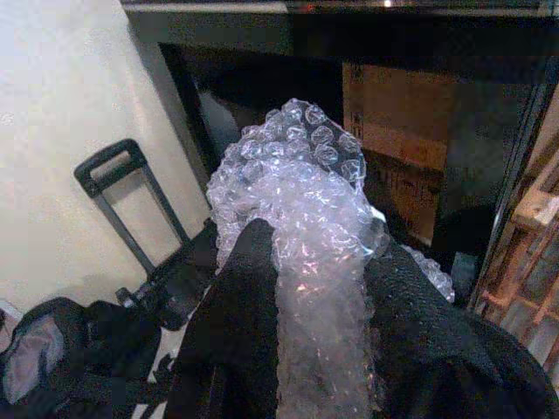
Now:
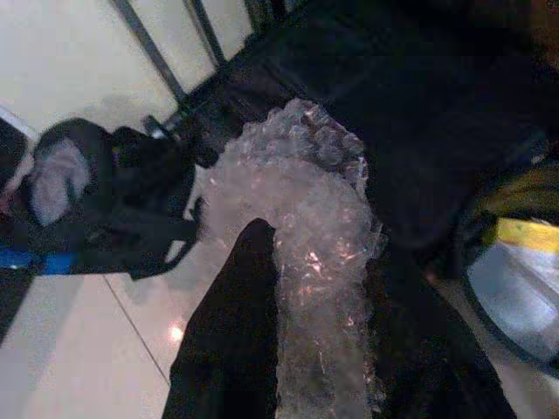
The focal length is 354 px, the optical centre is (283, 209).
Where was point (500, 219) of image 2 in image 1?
hidden
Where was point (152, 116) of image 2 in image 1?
[124, 288]
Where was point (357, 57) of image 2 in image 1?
hidden
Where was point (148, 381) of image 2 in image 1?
out of view
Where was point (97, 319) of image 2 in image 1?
out of view
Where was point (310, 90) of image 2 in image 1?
hidden
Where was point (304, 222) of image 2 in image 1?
moved
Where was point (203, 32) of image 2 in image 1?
[170, 218]
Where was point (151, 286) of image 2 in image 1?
out of view
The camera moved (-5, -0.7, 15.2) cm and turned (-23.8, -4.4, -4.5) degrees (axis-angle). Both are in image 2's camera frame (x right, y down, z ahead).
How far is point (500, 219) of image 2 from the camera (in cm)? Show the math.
Same point in image 1: hidden, so can't triangulate
Depth ≈ 51.2 cm
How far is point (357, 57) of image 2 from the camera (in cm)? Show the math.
Same point in image 1: hidden, so can't triangulate
Depth ≈ 54.1 cm
